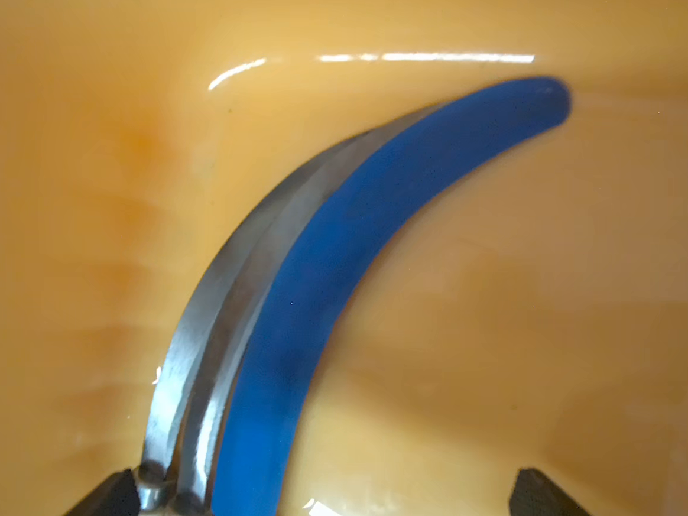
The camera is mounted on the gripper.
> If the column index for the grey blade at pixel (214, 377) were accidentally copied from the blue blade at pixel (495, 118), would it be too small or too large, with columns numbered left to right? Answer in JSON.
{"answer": "too large"}
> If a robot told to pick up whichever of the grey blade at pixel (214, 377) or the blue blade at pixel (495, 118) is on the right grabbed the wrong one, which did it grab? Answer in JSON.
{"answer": "the grey blade"}
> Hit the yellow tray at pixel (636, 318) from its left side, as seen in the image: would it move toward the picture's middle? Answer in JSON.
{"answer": "no"}
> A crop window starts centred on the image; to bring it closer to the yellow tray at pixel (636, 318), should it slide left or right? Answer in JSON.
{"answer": "right"}
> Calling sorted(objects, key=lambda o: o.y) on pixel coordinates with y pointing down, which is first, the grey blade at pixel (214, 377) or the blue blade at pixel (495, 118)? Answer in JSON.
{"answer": "the blue blade"}
